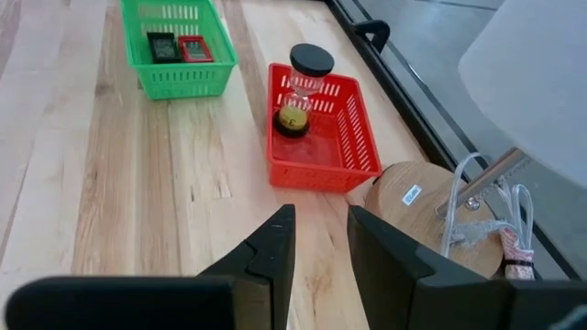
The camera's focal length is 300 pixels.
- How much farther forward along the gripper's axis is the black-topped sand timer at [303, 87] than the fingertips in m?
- 0.236 meters
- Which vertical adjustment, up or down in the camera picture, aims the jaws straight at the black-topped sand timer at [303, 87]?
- Up
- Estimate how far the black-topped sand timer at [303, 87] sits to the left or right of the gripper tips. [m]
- 0.001 meters to the left
